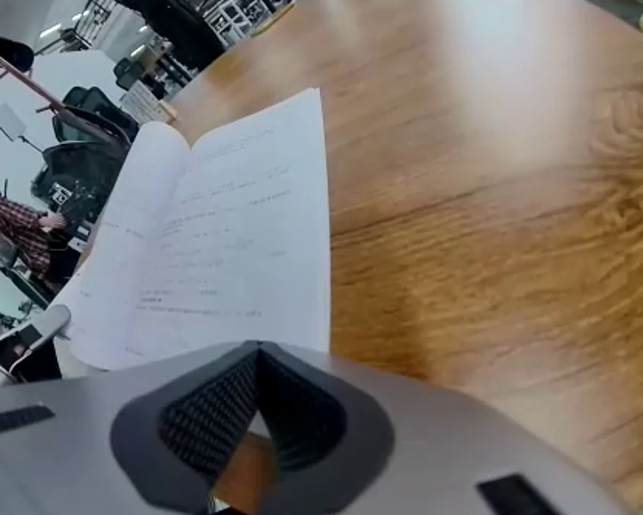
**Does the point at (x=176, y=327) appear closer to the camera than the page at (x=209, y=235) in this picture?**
Yes.

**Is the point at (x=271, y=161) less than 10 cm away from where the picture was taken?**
No.

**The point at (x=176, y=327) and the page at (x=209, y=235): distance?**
Straight line: 72 mm.

